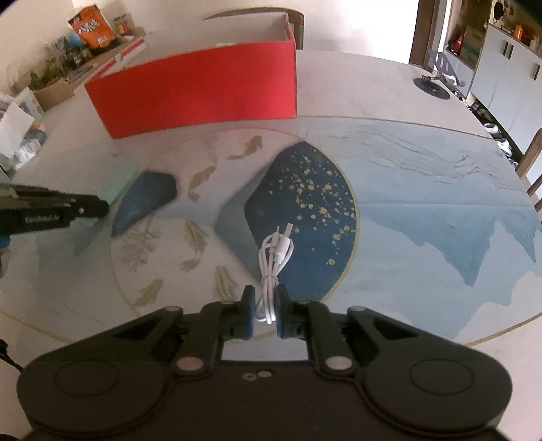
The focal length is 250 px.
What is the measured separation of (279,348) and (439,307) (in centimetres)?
13.5

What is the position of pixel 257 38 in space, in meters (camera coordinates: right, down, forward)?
(-0.016, -0.349, 0.355)

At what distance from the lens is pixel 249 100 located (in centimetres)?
27.7

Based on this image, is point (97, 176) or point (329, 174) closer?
point (329, 174)

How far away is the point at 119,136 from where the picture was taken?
1.035 ft

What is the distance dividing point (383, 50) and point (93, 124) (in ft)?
4.075

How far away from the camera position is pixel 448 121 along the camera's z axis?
0.298 m

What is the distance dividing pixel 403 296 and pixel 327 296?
0.207ft

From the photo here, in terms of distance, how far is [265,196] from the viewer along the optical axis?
9.26 inches

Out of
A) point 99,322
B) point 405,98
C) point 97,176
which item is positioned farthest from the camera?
point 405,98

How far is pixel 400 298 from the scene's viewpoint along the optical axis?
0.570 ft

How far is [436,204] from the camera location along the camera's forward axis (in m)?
0.218

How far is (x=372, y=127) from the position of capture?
0.286 meters

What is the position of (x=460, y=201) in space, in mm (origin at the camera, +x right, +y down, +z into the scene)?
(216, -34, 218)

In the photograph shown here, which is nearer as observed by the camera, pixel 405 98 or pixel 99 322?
pixel 99 322

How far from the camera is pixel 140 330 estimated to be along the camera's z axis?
7.3cm

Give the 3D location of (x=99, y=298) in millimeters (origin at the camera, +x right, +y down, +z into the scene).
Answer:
(-153, 61, 190)

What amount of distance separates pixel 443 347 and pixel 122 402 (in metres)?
0.083

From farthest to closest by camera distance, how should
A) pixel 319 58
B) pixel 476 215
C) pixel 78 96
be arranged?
pixel 78 96 > pixel 319 58 > pixel 476 215

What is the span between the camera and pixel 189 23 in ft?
1.063

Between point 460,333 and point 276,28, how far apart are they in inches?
19.68

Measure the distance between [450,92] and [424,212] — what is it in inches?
14.97

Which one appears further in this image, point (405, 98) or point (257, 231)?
point (405, 98)
